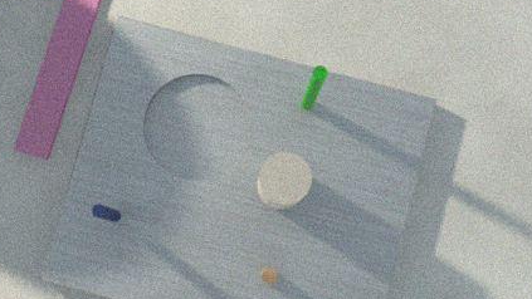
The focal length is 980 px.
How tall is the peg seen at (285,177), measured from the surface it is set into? approximately 0.034m
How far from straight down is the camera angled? approximately 6°
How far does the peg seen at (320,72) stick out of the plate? approximately 0.061m
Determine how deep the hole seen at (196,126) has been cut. approximately 0.004m
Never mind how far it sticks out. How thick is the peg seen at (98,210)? approximately 0.004m
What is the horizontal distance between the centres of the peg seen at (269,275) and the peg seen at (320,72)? approximately 0.063m
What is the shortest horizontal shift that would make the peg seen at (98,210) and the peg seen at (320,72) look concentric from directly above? approximately 0.080m
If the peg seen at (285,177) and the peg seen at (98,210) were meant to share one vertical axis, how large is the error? approximately 0.060m
